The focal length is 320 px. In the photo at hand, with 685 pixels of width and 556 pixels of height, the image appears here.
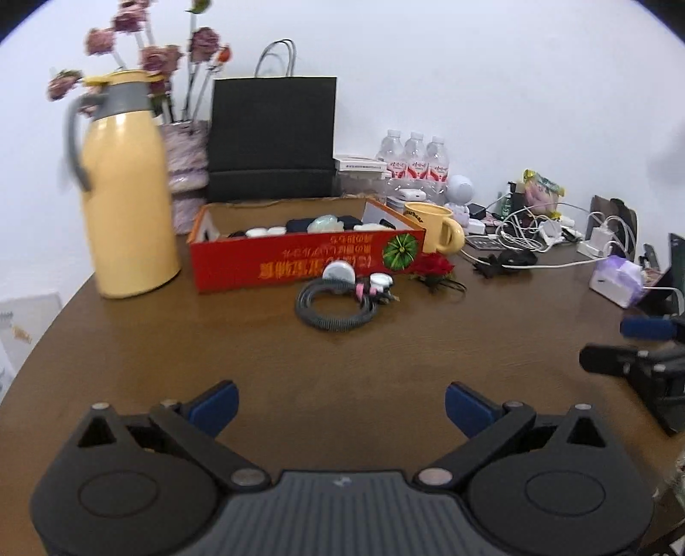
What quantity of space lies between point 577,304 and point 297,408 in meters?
0.474

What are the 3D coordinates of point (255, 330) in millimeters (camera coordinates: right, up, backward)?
(-90, -22, -322)

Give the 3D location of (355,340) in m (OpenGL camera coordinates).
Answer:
(0.012, -0.031, -0.318)

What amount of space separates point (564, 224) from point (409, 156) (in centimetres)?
61.5

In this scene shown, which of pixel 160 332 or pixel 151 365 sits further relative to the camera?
pixel 160 332

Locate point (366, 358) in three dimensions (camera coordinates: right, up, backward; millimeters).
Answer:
(22, -46, -296)

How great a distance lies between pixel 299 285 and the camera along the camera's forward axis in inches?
16.21

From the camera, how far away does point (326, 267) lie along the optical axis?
388 millimetres

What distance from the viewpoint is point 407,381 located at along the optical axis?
27.0 cm

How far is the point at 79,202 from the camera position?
1.832 feet

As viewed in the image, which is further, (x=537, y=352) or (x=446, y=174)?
(x=446, y=174)

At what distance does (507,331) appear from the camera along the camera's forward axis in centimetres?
34.6

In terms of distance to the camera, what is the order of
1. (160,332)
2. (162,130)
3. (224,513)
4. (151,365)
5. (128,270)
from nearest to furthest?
(224,513)
(151,365)
(160,332)
(128,270)
(162,130)

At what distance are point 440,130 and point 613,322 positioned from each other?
606 mm

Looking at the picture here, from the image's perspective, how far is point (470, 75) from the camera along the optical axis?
623mm

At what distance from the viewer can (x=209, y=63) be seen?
0.374 m

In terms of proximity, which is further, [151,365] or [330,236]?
[330,236]

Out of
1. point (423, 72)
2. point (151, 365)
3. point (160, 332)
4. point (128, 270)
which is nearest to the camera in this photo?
point (151, 365)

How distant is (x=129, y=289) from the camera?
358 millimetres

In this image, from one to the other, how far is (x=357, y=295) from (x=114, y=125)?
0.379 m

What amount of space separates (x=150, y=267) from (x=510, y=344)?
46.1 cm

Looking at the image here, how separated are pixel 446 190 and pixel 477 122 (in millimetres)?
230

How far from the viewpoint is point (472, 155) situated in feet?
2.448
